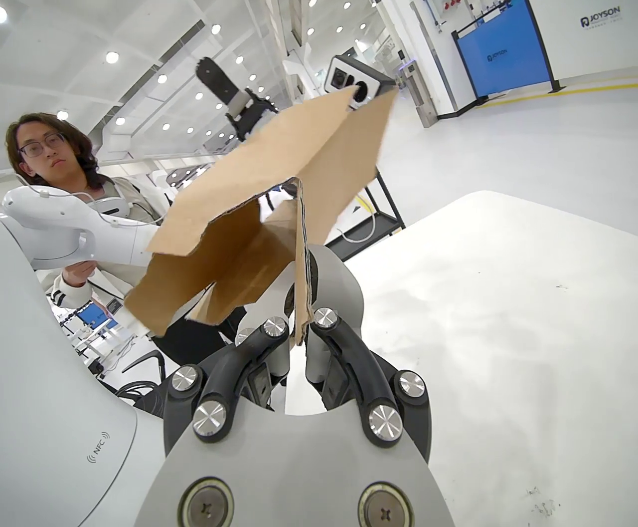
In camera coordinates, the spot at (91, 459) has a depth of 0.3 metres.
The z-distance from the camera to the spot at (393, 161) is 3.5 metres.
The spot at (187, 90) appears at a camera distance of 4.9 metres.
